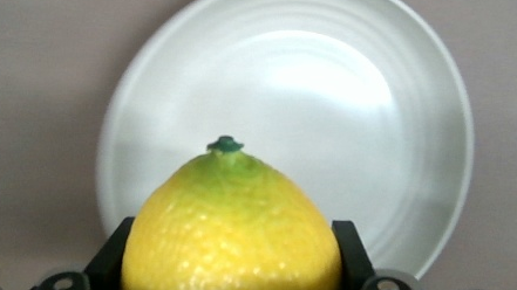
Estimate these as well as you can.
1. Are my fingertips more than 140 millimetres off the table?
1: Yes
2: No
2
